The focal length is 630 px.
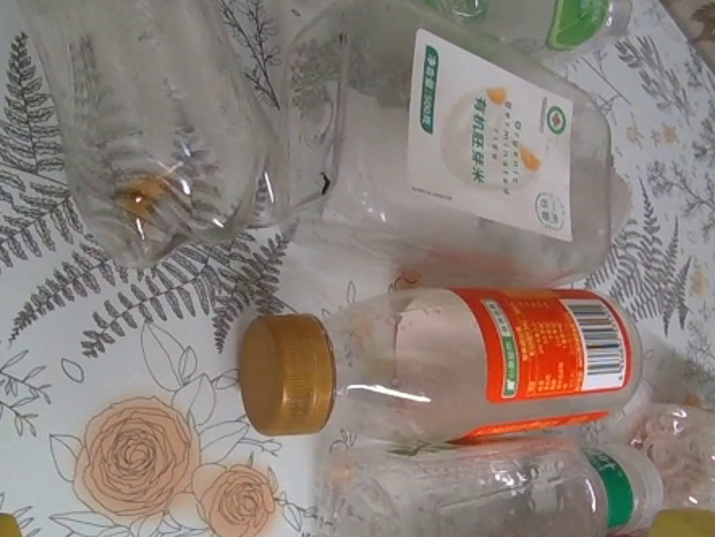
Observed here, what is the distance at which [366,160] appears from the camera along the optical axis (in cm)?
20.7

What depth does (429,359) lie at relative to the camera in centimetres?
21.3

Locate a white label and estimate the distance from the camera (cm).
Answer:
(450, 165), 22.6 cm

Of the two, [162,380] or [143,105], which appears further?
[162,380]

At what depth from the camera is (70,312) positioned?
0.639 ft

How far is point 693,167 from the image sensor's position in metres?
0.43

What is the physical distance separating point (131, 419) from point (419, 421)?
3.84 inches

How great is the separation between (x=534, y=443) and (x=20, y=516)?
182 mm

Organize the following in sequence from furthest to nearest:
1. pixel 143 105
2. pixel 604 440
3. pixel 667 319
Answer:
pixel 667 319 > pixel 604 440 > pixel 143 105

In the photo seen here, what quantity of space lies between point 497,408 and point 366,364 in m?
0.05

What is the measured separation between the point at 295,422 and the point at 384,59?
0.403 ft

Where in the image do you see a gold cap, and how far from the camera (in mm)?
(288,376), 191 mm

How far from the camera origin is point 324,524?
236mm

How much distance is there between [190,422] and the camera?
213 millimetres

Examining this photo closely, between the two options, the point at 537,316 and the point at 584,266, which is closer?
the point at 537,316

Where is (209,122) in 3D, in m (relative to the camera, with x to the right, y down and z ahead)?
(-0.041, -0.040, 0.174)

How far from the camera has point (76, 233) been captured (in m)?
0.20

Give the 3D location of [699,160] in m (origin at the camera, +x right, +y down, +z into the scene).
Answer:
(0.227, -0.071, 0.433)

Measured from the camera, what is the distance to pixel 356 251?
0.859 feet

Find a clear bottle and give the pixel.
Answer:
[466,526]
